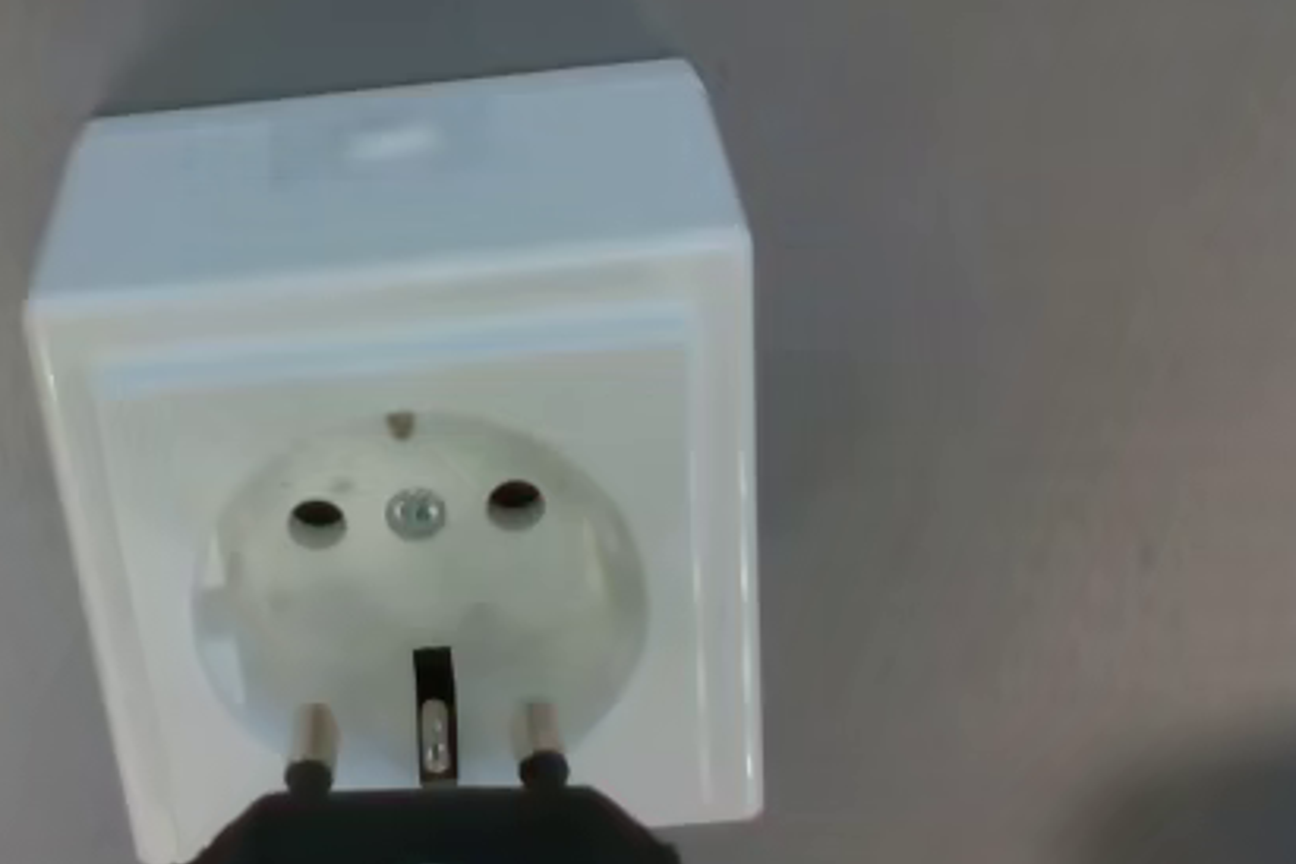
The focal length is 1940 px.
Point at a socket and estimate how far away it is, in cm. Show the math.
Position in the image: (392, 357)
Endpoints: (61, 498), (752, 435)
Span in pixels = √((752 - 61)² + (498 - 435)²) = 694 px
True span ≈ 5.8 cm
Distance from the camera = focal length × true span / span in pixels = 1940 × 5.8 / 694 = 16.2 cm
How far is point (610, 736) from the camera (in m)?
0.174
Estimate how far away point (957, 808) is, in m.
0.241
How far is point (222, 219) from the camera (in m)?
0.168
